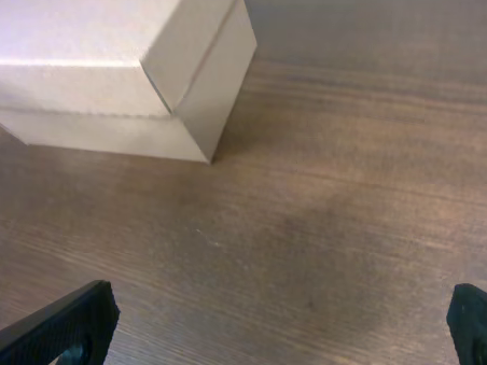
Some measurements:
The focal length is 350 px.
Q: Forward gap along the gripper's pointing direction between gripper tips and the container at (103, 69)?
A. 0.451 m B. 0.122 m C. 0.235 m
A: B.
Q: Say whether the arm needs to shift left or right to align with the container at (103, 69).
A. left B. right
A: A.
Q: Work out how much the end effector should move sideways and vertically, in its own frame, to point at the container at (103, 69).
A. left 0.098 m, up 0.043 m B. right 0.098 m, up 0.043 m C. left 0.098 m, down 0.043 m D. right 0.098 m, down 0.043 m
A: A.
